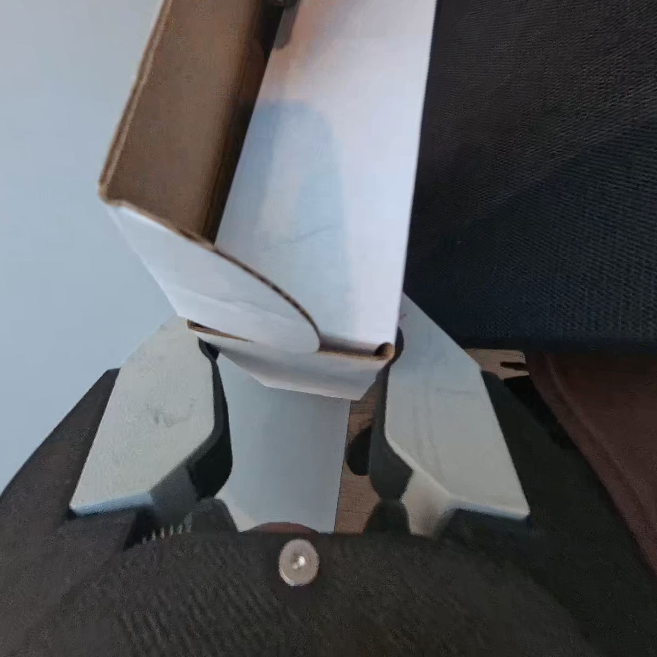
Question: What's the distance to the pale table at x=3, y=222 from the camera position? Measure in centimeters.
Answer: Approx. 19.0 centimeters

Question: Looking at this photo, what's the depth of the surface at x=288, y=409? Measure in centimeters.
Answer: Approx. 21.3 centimeters

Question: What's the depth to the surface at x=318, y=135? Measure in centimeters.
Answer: Approx. 8.7 centimeters

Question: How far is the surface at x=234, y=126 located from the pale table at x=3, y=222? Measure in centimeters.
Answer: Approx. 19.9 centimeters

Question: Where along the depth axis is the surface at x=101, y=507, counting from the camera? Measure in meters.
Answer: Approx. 0.058 meters

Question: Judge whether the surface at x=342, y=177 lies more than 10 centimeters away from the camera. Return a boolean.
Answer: False

